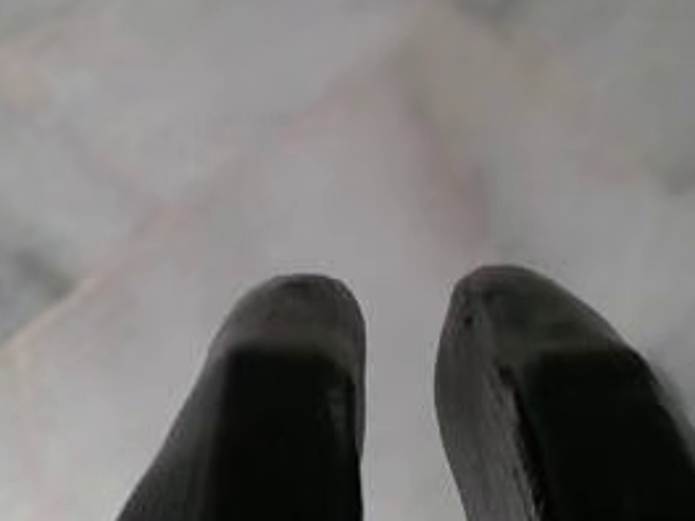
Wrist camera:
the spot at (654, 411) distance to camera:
72 millimeters
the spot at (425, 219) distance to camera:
675 millimeters
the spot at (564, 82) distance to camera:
677 millimeters
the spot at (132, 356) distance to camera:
676 millimeters
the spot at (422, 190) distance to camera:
676 millimeters
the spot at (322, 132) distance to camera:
682 millimeters
